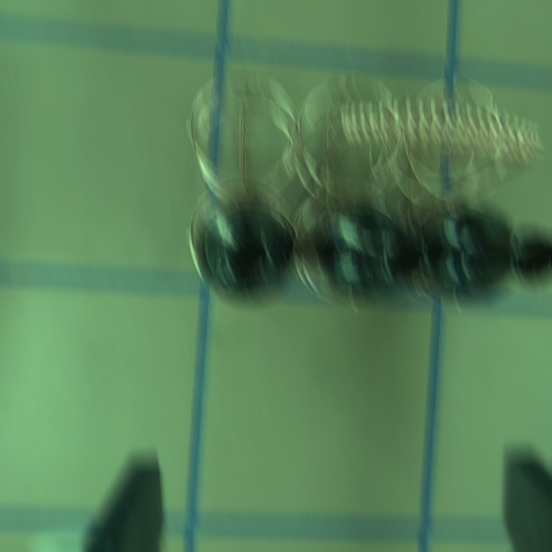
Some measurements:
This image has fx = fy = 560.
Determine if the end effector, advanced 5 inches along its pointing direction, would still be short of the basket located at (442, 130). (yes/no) No.
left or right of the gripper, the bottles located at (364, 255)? Right.
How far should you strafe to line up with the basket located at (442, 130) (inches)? Right by 2.2 inches.
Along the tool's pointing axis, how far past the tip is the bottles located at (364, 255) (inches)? 8.7 inches.
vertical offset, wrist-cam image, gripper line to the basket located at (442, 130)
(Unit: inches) Up by 4.3 inches.
